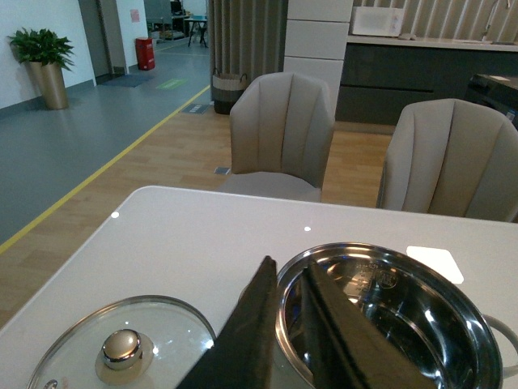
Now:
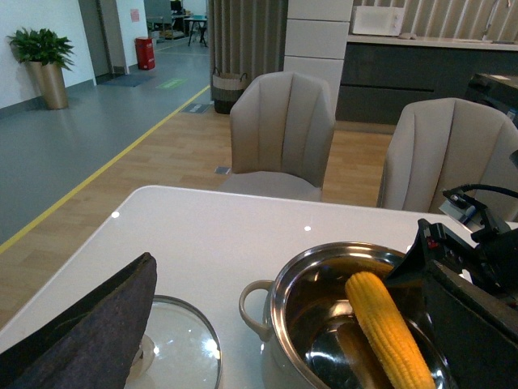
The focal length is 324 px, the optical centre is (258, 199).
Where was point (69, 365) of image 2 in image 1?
on the gripper
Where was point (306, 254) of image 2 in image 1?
[305, 254]
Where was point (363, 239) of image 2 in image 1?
[362, 240]
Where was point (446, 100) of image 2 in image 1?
[445, 101]
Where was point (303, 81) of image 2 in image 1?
[303, 82]
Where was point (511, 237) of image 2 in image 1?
moved
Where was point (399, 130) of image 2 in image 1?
[398, 130]
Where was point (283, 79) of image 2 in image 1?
[283, 80]
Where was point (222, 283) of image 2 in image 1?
[222, 283]
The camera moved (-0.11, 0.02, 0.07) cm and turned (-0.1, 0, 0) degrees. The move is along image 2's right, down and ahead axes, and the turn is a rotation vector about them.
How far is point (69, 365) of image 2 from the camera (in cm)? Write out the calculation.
Same point in image 1: it moves with the camera, so can't triangulate
Estimated depth ≈ 6.2 cm
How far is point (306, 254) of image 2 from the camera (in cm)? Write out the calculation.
Same point in image 1: (305, 254)
Lens distortion: small
Without the rotation = (305, 254) rotated by (0.1, 0, 0) degrees = (305, 253)
Shift in x = 305 - 306 = -1 px, too small to triangulate
Estimated depth ≈ 42.7 cm
